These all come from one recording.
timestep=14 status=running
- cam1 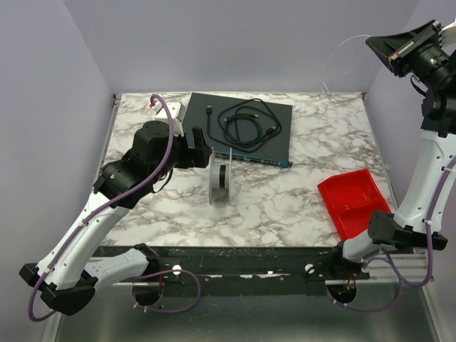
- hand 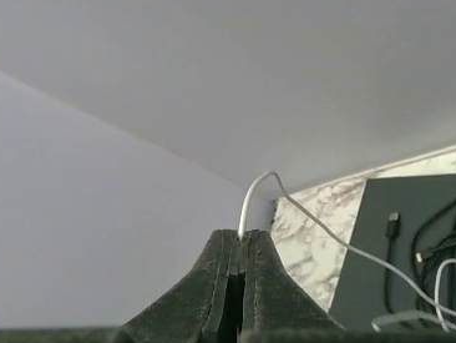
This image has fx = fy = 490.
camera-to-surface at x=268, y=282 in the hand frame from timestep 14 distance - 95 mm.
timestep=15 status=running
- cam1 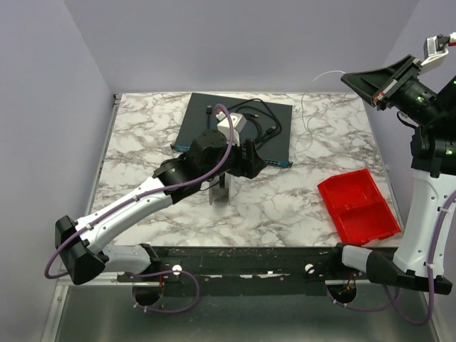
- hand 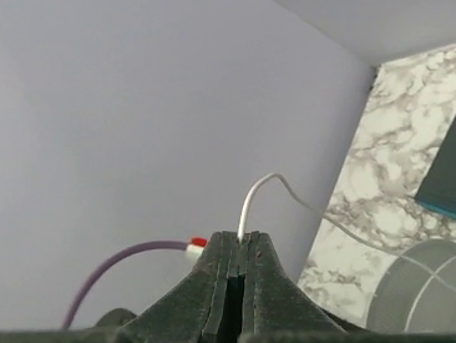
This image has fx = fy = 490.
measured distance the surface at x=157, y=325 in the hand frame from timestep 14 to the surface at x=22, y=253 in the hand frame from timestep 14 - 927 mm.
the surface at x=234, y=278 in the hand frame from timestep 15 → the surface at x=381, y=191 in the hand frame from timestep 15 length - 861 mm.
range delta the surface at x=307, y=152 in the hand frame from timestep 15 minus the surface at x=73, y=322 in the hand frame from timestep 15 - 175 mm.
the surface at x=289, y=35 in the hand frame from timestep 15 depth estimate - 1050 mm.
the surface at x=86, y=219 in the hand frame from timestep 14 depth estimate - 993 mm.
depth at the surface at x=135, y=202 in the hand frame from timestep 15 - 929 mm.
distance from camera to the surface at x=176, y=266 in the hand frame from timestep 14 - 1072 mm.
